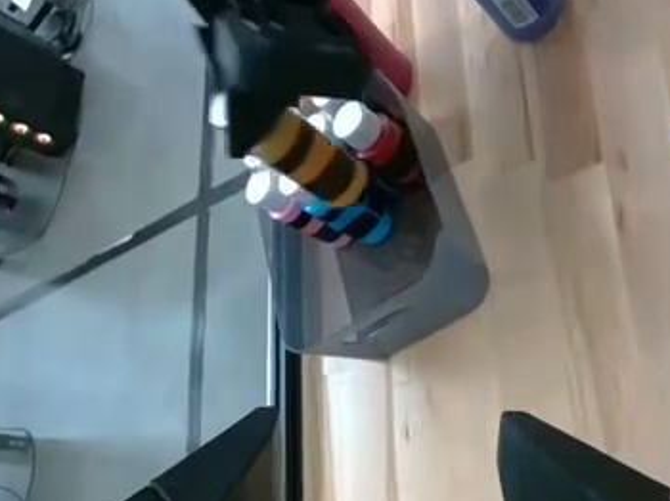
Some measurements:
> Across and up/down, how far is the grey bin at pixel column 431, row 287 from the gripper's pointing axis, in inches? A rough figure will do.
Right by 2 inches, down by 2 inches.
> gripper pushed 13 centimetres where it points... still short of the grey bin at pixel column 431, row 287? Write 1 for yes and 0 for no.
1
